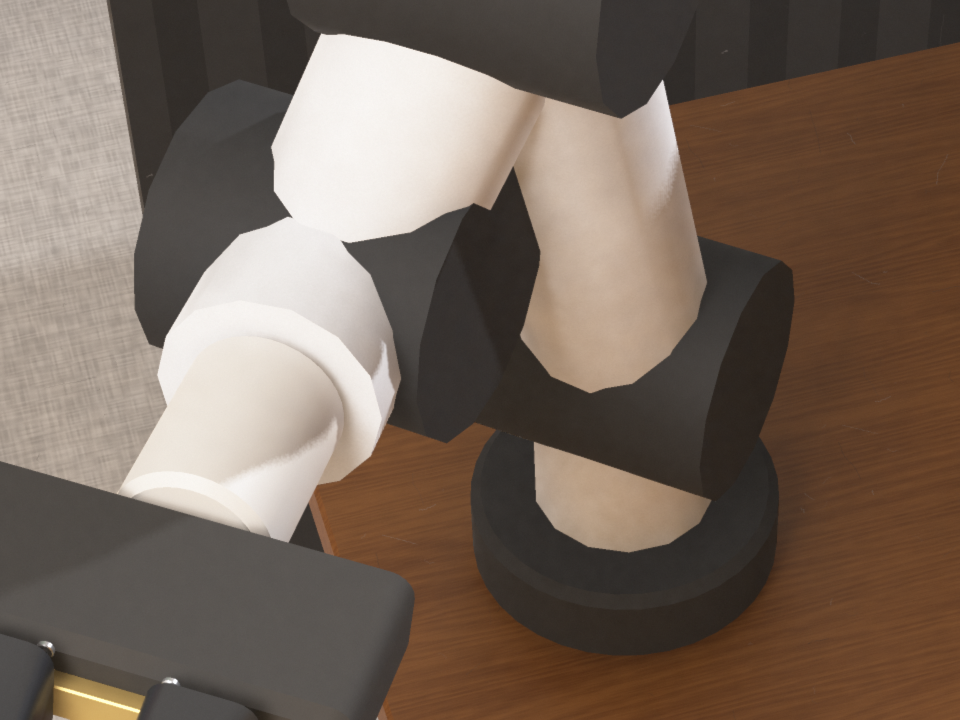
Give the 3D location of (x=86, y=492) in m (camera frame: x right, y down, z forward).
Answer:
(-0.106, 0.036, 0.782)

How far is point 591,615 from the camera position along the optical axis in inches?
41.94

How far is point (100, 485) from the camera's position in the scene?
6.777 ft

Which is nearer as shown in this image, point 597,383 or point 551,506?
point 597,383

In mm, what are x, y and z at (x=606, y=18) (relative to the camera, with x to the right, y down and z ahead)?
(34, -91, 771)

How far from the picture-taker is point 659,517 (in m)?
1.064

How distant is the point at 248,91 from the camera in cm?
89.6

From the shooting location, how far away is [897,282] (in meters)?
1.216

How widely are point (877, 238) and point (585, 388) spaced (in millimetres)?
274

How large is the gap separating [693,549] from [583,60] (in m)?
0.338

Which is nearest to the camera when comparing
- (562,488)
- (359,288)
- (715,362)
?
(359,288)

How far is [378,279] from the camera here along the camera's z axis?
33.33 inches

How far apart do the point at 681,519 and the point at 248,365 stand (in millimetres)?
296

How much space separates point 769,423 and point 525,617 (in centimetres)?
14.4

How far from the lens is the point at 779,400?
1.172m

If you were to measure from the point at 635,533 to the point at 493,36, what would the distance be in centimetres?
32.5

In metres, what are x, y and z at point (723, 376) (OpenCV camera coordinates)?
(0.083, 0.006, 0.993)

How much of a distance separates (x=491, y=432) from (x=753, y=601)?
13.6cm

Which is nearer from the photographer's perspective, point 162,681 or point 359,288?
point 162,681

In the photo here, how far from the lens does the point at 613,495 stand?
1053 mm

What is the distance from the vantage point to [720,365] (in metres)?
0.985

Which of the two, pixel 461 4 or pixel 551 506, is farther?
pixel 551 506

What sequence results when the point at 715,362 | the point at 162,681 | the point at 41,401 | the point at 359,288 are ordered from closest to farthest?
the point at 162,681, the point at 359,288, the point at 715,362, the point at 41,401
